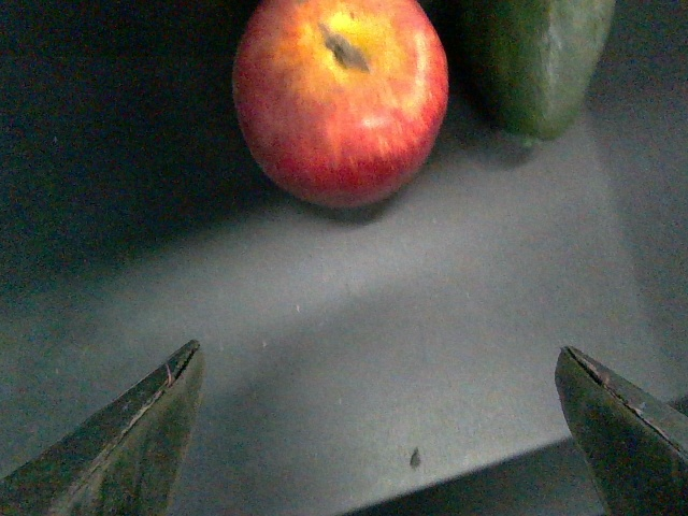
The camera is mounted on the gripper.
how far away is the point at (485, 377) from the camera in this shot Answer: about 19.5 cm
What's the camera's distance to the point at (148, 109)? Answer: about 19.3 cm
How far from the camera would you say the point at (232, 197) is? Answer: about 19.2 cm
Is it the case that the point at (289, 156) lies farther from the camera than the point at (178, 53)? (yes/no) Answer: no
